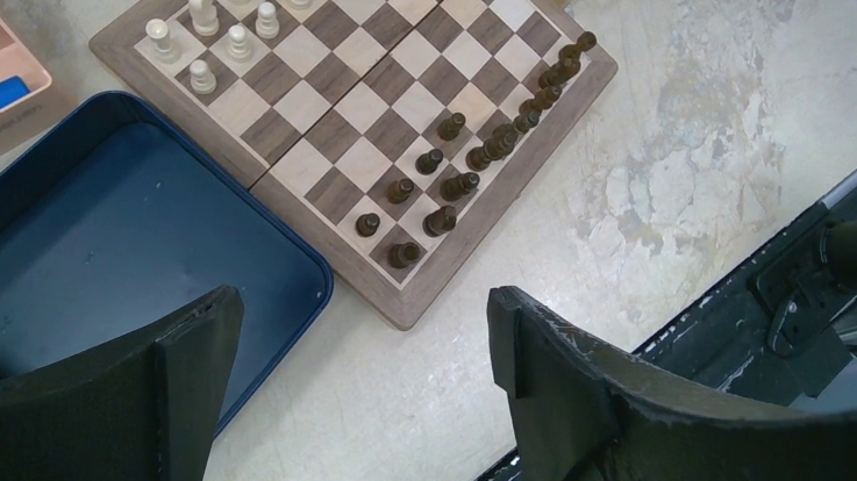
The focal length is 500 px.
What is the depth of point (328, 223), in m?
0.339
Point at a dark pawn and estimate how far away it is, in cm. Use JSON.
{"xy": [442, 219], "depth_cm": 33.1}
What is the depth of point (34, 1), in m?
0.343
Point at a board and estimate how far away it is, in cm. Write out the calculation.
Location: (466, 63)
Edges: (373, 69), (512, 201)
Size in the image = √((512 − 373)² + (201 − 69)²) = 192 px
Physical size ≈ 14.2 cm
Distance = focal length × physical size ÷ size in the image = 500 × 14.2 ÷ 192 = 37.0 cm
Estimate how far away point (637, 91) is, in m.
0.451
